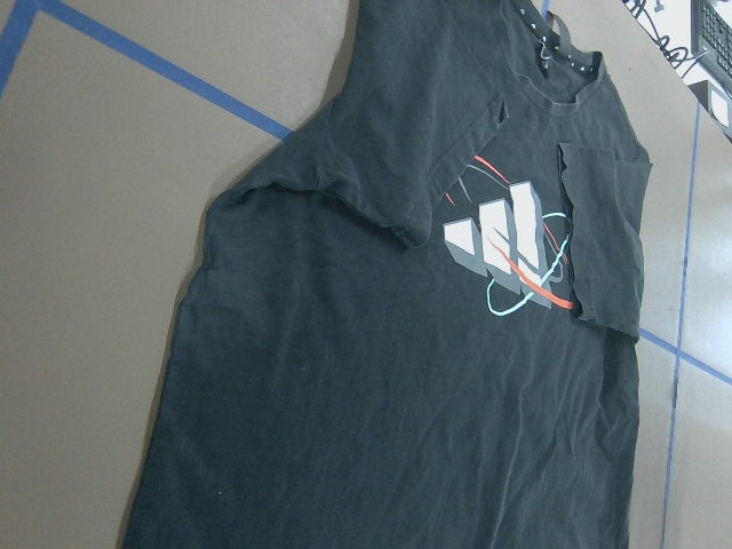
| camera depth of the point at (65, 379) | 27 centimeters |
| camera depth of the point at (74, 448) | 27 centimeters |
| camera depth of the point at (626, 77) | 67 centimeters |
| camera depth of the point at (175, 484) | 30 centimeters |
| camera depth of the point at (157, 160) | 30 centimeters |
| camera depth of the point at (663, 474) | 68 centimeters |
